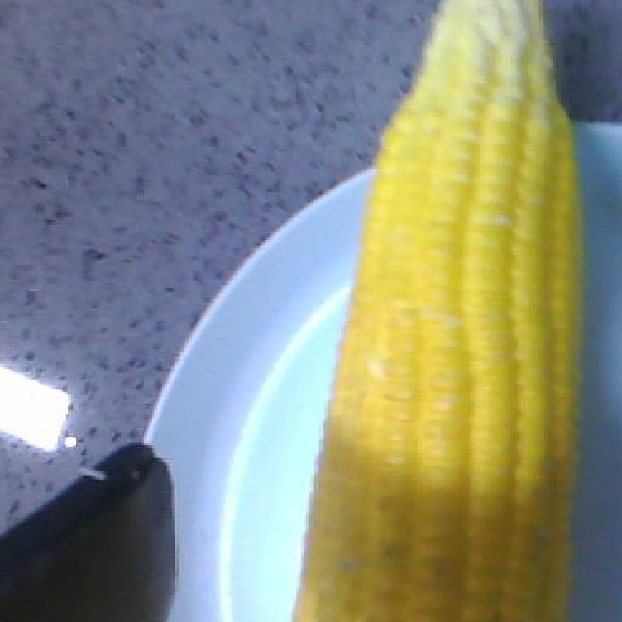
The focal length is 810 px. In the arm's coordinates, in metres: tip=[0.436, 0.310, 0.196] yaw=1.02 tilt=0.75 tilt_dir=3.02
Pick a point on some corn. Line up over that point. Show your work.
Corn: pixel (435, 574)
Where the gripper would land: (474, 502)
Gap right in the image ≈ -0.006 m
Gap up in the image ≈ -0.011 m
Image right, in the arm's axes = (cos(yaw), sin(yaw)) = (cos(1.02), sin(1.02)) = (0.523, 0.852)
Image up, in the arm's axes = (-sin(yaw), cos(yaw)) = (-0.852, 0.523)
Move = gap right × image right + gap up × image up = -0.006 × (0.523, 0.852) + (-0.011) × (-0.852, 0.523) = (0.006, -0.011) m
New position = tip + move = (0.436, 0.310) + (0.006, -0.011) = (0.442, 0.299) m
Distance to move = √(0.006² + (-0.011)²) = 0.013 m
Lined up before moving (within 0.02 m)? 0.013 < 0.02, so yes
